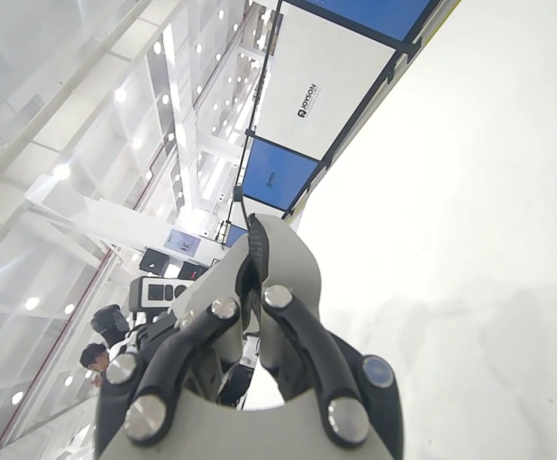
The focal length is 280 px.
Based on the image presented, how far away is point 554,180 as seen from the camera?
0.489 ft

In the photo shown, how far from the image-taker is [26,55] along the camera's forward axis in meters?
3.267

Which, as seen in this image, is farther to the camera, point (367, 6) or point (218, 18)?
point (218, 18)

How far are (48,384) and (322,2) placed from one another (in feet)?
23.252

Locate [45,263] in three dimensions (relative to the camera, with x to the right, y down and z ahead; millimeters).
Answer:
(-4044, 577, 4194)

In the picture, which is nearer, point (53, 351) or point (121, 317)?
point (121, 317)

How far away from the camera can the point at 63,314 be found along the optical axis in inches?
193.38

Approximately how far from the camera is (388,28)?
6.533ft

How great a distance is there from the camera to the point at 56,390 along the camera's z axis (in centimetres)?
487.7

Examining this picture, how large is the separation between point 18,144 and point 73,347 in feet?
13.174

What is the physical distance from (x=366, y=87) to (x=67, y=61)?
4.374 m

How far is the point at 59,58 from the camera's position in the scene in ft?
11.950

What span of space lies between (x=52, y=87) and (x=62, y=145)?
97.4 centimetres

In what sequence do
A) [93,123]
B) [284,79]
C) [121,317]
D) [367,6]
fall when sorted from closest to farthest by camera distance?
[121,317]
[367,6]
[284,79]
[93,123]

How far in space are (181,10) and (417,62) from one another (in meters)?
6.180

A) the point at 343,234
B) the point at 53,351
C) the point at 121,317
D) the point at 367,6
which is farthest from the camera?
the point at 53,351

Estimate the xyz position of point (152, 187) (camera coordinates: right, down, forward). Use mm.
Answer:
(-2835, -977, 5820)

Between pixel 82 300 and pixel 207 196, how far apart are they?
11.428 feet

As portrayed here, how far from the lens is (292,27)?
2135mm

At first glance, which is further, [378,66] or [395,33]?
[378,66]

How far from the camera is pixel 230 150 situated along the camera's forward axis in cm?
643.2

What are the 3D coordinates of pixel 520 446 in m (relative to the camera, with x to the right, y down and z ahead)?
(0.101, 0.091, 0.115)

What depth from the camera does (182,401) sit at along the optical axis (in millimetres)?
64
